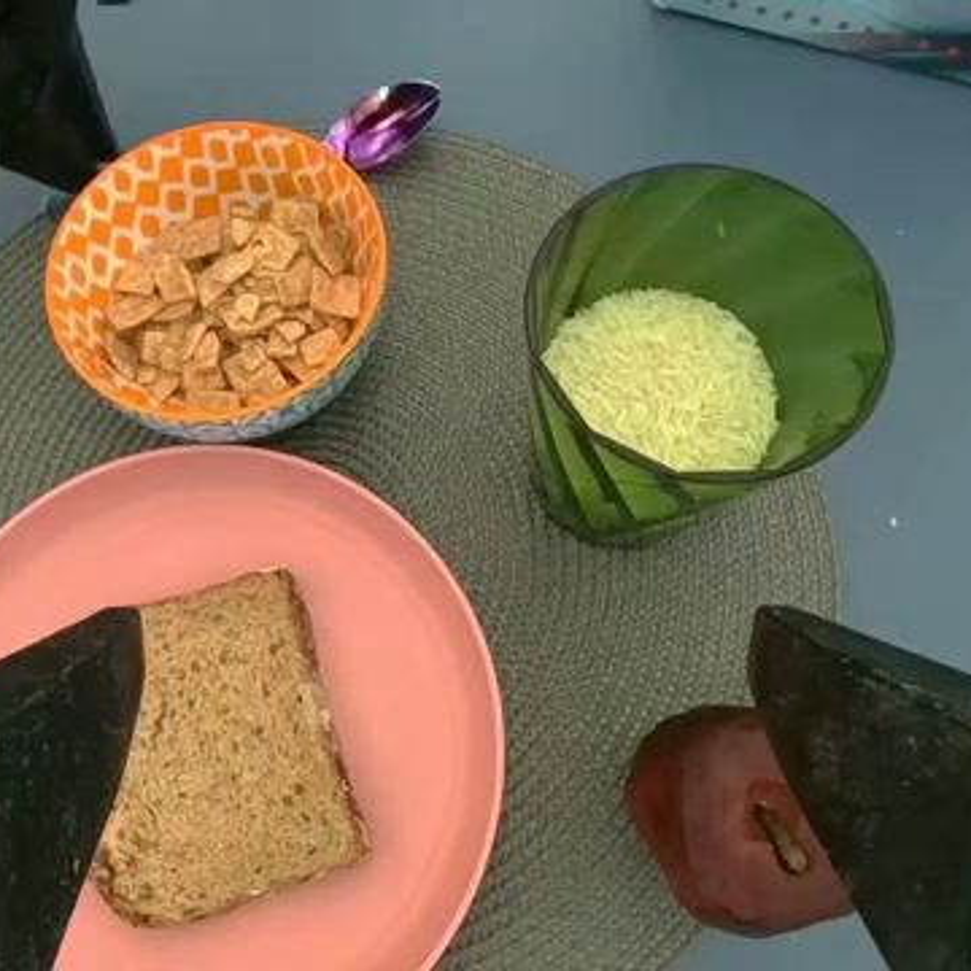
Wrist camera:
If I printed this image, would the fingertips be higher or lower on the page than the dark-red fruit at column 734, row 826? Higher
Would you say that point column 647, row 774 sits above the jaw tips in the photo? No
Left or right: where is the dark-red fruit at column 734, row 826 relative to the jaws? Right
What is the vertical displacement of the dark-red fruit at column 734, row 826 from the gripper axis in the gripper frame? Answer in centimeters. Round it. Down by 10 cm
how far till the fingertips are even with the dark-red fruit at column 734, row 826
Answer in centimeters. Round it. 8 cm
